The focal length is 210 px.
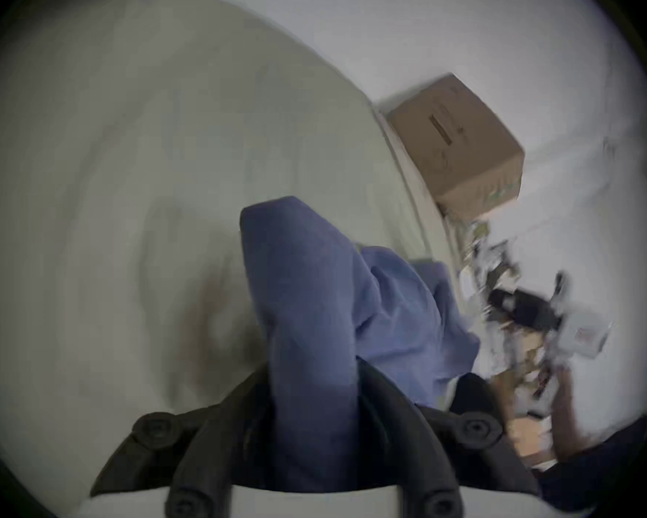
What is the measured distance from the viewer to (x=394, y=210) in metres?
0.353

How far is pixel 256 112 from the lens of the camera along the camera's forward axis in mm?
184

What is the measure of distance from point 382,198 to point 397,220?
0.046 m

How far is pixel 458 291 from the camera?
0.539 meters

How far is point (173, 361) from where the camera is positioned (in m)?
0.080

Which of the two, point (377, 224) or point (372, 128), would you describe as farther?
point (372, 128)

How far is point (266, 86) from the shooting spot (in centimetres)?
21.7

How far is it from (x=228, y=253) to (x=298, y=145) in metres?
0.159

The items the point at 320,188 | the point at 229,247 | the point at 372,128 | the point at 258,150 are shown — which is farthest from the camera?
the point at 372,128

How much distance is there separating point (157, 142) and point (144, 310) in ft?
0.376

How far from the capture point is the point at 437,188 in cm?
77.6

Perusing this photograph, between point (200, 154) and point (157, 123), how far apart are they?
4.8 centimetres

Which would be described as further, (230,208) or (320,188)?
(320,188)

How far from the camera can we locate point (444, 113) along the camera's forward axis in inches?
28.62

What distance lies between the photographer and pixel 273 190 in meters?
0.167

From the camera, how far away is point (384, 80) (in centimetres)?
76.0

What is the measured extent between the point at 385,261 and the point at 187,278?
16.9 cm

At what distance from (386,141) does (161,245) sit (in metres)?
0.643

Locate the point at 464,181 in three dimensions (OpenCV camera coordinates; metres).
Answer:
(0.580, -0.312, 0.694)

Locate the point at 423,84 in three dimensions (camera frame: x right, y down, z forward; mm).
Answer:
(546, -922, 778)

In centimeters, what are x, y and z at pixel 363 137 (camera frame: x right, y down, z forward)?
(9.0, -26.5, 40.3)

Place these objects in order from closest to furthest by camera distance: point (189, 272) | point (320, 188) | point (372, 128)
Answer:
1. point (189, 272)
2. point (320, 188)
3. point (372, 128)

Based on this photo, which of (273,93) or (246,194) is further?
(273,93)
